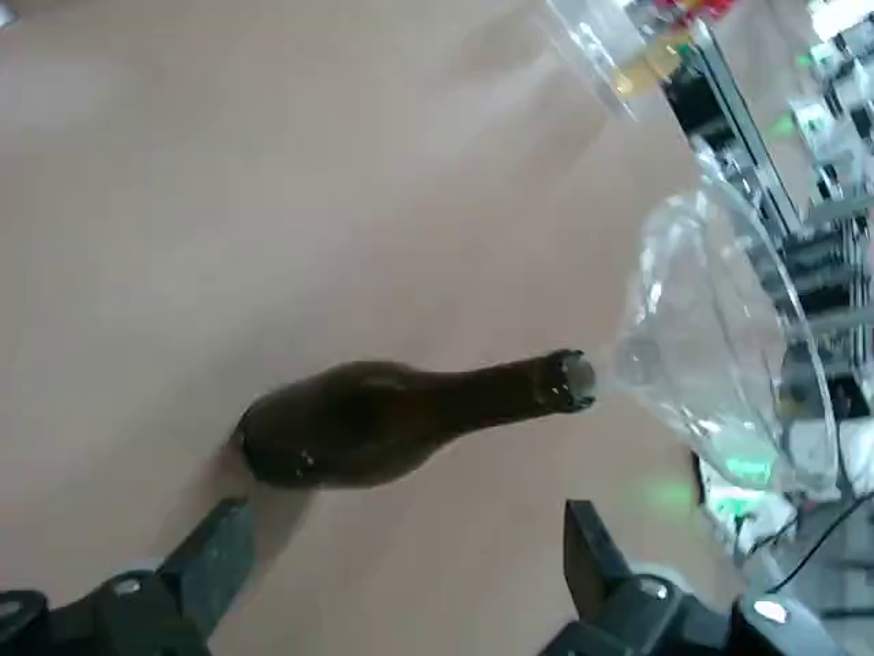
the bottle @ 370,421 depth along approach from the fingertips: 16.1 cm.
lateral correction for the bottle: Left by 3.6 cm.
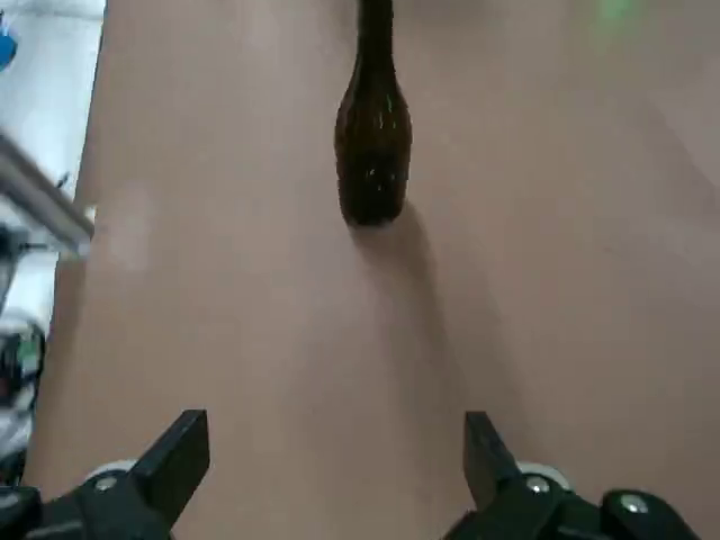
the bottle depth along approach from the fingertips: 31.5 cm.
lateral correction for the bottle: Right by 1.4 cm.
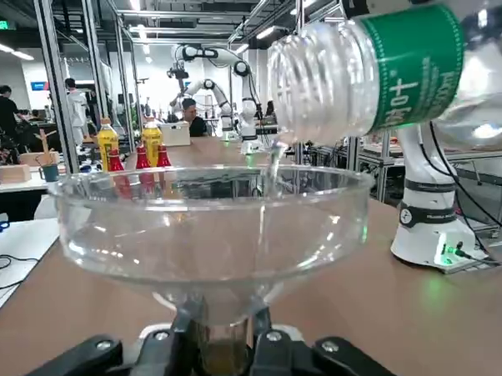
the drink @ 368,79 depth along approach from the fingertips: 3.1 cm.
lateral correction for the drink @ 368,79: Right by 7.4 cm.
